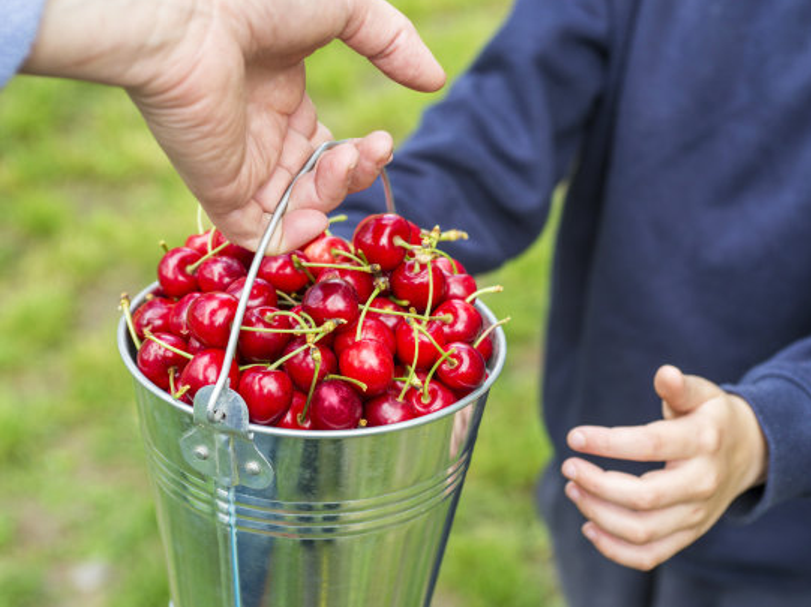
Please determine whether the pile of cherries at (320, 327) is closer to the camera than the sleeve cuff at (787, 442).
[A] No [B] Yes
B
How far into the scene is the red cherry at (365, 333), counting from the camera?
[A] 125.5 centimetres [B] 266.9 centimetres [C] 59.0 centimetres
C
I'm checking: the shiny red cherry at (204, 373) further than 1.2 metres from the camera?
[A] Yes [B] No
B
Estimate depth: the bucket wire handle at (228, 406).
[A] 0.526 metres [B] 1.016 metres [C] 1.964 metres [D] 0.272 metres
A
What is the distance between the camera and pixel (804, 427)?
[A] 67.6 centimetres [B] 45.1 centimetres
A
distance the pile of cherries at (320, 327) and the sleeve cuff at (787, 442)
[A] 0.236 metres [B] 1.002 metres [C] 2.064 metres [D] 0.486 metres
A
